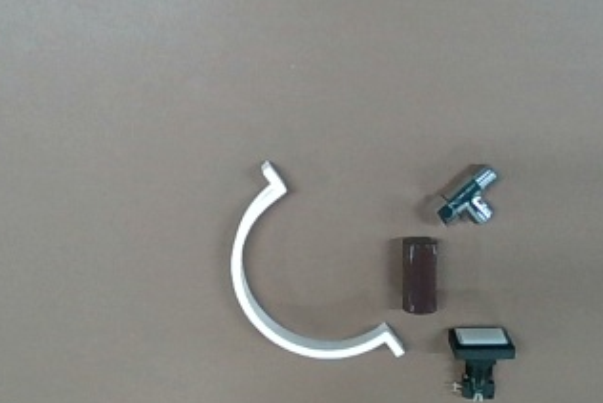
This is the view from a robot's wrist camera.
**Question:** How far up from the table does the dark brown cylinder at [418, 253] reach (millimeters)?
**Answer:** 25

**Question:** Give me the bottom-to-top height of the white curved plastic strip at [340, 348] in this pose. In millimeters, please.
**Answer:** 20

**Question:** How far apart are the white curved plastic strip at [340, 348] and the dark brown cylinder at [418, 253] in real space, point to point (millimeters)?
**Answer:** 107

